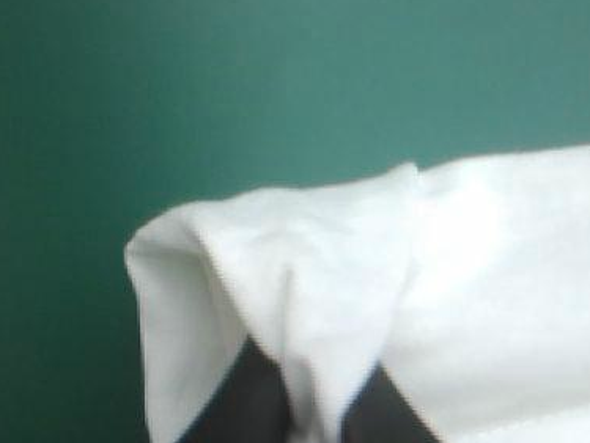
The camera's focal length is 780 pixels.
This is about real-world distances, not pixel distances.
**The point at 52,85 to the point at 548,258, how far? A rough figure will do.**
111 mm

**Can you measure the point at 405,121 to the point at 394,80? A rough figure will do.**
10 mm

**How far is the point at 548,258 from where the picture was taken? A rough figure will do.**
151 mm

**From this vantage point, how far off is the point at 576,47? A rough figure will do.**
167 mm

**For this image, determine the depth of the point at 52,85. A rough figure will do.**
172 mm

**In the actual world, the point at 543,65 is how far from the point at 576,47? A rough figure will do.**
8 mm

